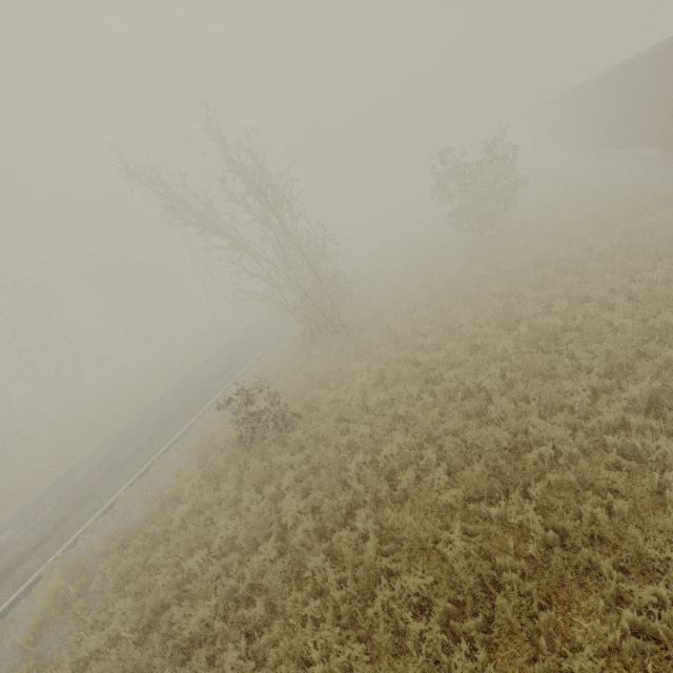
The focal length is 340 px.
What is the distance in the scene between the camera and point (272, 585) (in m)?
5.84

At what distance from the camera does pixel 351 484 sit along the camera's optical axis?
23.7 ft

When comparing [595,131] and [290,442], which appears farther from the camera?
[595,131]

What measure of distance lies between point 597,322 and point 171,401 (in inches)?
749

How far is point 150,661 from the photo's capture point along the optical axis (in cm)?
577

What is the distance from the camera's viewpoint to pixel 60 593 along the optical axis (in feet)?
26.7

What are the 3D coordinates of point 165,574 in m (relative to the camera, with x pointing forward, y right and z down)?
(7.27, -3.69, 5.15)

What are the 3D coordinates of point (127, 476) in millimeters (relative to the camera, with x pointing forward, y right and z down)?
(12727, -7894, 5309)

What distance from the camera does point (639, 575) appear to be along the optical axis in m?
4.29

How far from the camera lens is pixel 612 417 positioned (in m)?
5.99

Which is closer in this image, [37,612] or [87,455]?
[37,612]

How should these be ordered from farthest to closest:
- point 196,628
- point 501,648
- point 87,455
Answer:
point 87,455
point 196,628
point 501,648

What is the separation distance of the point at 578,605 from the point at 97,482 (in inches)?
617

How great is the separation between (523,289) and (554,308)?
1.80 m

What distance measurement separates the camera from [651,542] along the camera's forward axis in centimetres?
425

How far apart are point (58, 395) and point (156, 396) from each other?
13.0 metres

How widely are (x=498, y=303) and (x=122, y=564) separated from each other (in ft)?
41.9

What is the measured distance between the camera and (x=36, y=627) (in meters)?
7.99

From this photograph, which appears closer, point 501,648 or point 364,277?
point 501,648

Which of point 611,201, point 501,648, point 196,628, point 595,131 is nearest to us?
point 501,648

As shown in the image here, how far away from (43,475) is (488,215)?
27008mm

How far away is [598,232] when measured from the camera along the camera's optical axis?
1324cm
